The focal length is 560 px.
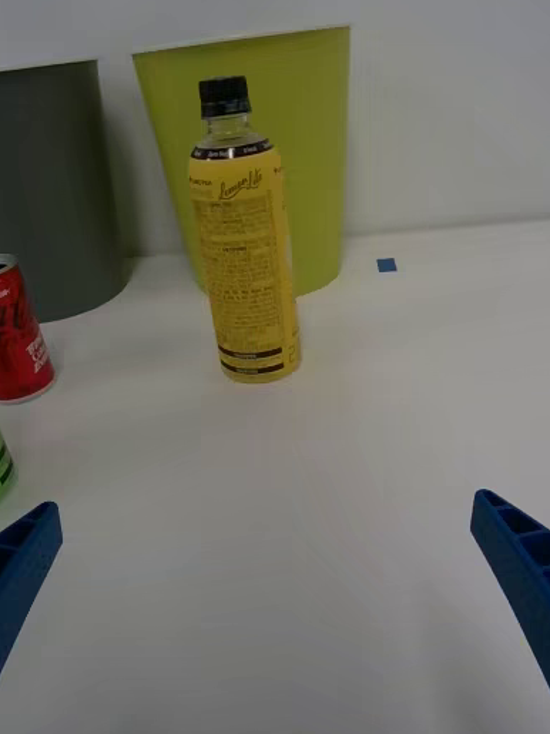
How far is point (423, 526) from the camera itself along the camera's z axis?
0.943 ft

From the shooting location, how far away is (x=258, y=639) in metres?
0.244

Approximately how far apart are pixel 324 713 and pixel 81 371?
1.082 feet

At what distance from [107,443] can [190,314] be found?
0.633 feet

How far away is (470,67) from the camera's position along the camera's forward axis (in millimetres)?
579

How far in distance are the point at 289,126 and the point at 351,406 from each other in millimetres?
240

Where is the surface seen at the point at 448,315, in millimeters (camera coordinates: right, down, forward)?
(149, -44, 481)

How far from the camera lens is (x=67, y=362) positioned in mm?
476

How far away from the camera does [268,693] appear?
0.736 ft

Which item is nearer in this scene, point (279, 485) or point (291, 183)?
point (279, 485)

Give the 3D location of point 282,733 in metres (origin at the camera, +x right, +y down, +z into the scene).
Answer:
(0.003, 0.137, 0.211)

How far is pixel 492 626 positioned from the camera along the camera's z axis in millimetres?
239

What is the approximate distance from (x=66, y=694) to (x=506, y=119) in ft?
2.140

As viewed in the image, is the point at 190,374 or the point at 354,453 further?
the point at 190,374

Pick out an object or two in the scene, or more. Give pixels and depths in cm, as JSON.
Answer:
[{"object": "taller yellow bottle", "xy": [245, 251], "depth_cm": 36.2}, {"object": "light green bin", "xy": [292, 120], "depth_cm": 45.2}, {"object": "gray bin", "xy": [20, 187], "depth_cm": 47.9}, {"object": "short red can", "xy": [2, 328], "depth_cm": 39.7}]

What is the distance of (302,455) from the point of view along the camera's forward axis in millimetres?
344

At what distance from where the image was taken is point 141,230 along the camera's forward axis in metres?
0.681

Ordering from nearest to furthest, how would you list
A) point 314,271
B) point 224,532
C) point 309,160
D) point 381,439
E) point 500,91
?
1. point 224,532
2. point 381,439
3. point 309,160
4. point 314,271
5. point 500,91
